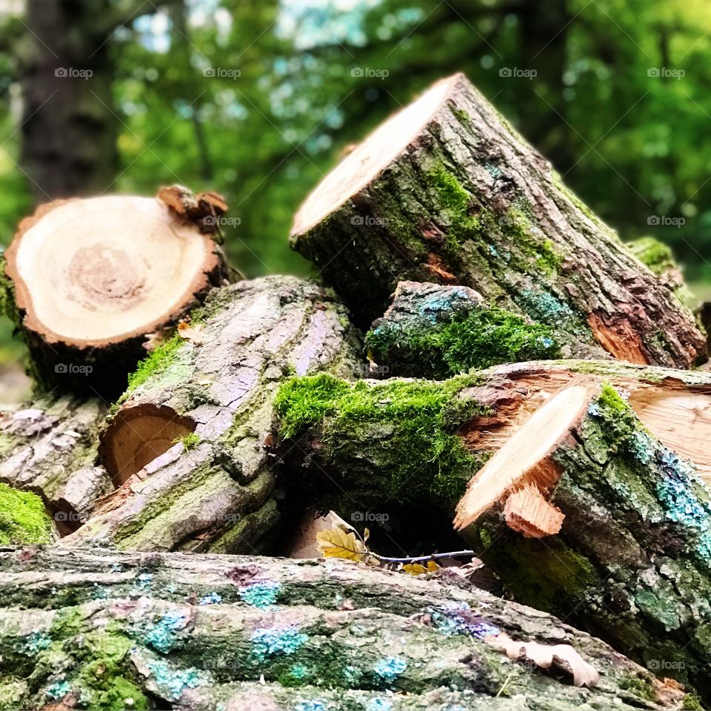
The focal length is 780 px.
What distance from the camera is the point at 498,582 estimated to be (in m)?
2.65

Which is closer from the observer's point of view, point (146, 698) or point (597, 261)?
point (146, 698)

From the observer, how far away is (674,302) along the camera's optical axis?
382 cm

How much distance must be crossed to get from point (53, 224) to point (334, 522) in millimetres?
2448

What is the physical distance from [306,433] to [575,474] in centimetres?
113

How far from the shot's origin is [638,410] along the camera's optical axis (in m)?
2.58

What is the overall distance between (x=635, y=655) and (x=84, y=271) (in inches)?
124

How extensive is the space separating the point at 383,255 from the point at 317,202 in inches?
23.3

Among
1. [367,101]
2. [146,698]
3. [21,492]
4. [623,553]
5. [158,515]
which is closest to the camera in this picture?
[146,698]

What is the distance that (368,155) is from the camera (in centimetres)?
403

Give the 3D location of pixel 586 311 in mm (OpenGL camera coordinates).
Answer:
(1053, 199, -3551)

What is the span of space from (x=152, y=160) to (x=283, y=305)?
9.71 metres

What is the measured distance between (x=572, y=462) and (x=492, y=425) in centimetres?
54

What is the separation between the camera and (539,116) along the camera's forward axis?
10953mm

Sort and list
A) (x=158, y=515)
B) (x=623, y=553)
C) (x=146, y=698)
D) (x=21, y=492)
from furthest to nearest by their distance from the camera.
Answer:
(x=21, y=492)
(x=158, y=515)
(x=623, y=553)
(x=146, y=698)

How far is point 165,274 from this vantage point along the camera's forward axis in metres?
4.11

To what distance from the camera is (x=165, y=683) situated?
1844 mm

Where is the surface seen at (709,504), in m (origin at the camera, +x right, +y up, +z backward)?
(1.05, -0.44, -2.31)

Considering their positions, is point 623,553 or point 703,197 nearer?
point 623,553

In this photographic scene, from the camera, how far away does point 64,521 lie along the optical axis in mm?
3402

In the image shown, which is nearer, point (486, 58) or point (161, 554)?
point (161, 554)

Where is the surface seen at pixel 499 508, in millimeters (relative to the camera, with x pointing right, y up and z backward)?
(406, -432, -2201)

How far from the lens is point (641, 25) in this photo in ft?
34.3
